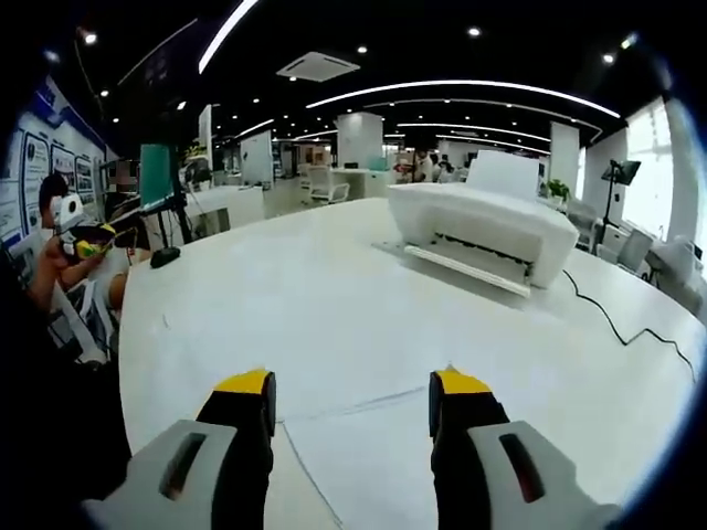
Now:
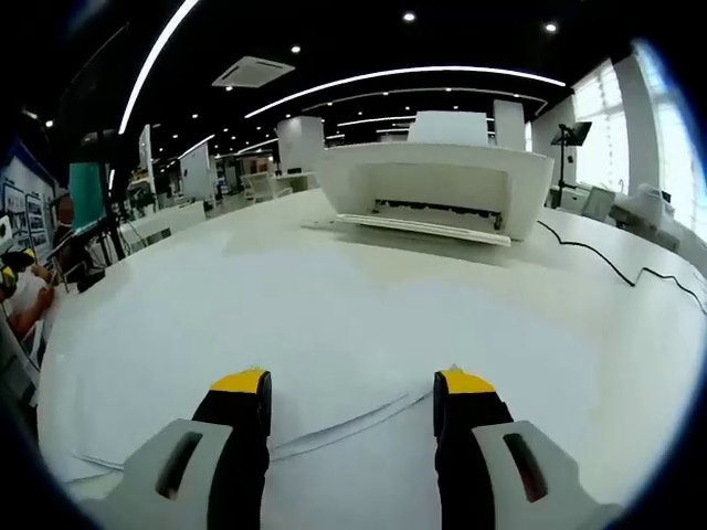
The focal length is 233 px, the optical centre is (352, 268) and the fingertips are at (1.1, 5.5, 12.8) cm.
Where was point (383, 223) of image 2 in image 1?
[437, 260]
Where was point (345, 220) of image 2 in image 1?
[407, 251]
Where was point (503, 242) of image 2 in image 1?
[525, 294]
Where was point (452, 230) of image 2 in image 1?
[489, 276]
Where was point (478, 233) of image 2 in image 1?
[508, 282]
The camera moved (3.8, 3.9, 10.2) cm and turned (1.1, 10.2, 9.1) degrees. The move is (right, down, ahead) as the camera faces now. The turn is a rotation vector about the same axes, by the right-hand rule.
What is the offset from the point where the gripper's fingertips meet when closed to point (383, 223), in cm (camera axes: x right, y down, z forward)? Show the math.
Match in image 1: (437, 260)
Lens distortion: small
Without the rotation = (437, 260) rotated by (-1.1, -10.2, -9.1) degrees = (391, 255)
Shift in y = 255 - 223 = 32 px
Pixels from centre = 255 - 268 = -13 px
Depth = (focal length * move down - pixels from centre * move ahead) / shift = (233 * 3.9 - (-13) * 10.2) / 32 = (908.7 - (-132.6)) / 32 = 1041.3 / 32 = 32.5 cm
Right of the camera: about 4.5 cm
Down from the camera: about -6.4 cm
Offset = (right, down, depth) - fingertips = (4.5, -6.4, 32.5) - (1.1, 5.5, 12.8) = (3.4, -11.9, 19.7) cm
Is that point where the fingertips would close? no
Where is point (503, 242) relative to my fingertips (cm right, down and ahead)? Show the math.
Match in image 1: (525, 294)
Lens distortion: too large to triangulate
Depth by eye: about 24.8 cm
Right of the camera: about 19.0 cm
Down from the camera: about -3.3 cm
Offset = (right, down, depth) - fingertips = (19.0, -3.3, 24.8) - (1.1, 5.5, 12.8) = (17.9, -8.8, 12.0) cm
Is that point where the fingertips would close? no
